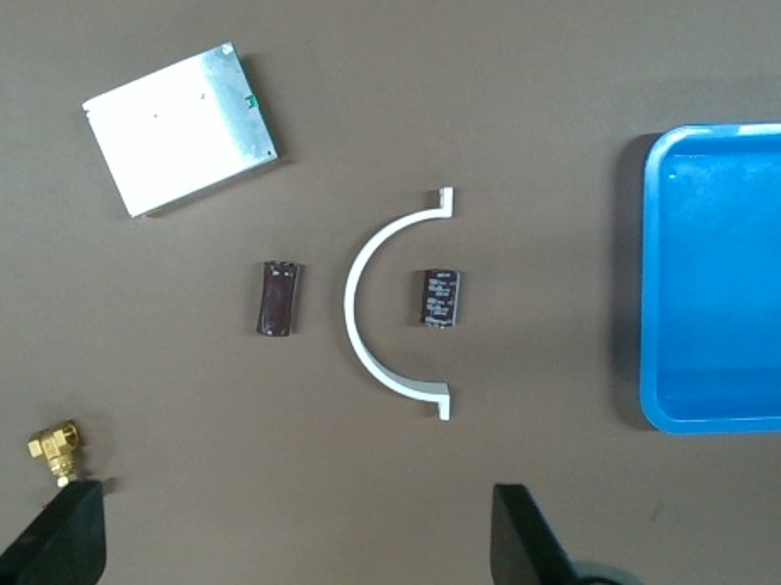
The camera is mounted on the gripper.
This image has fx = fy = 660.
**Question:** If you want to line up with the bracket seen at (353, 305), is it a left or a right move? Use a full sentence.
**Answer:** To center on the bracket seen at (353, 305), the arm must translate right.

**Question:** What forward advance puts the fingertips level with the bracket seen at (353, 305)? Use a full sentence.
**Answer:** The remaining forward travel before the fingers are even with the bracket seen at (353, 305) is 16.5 in.

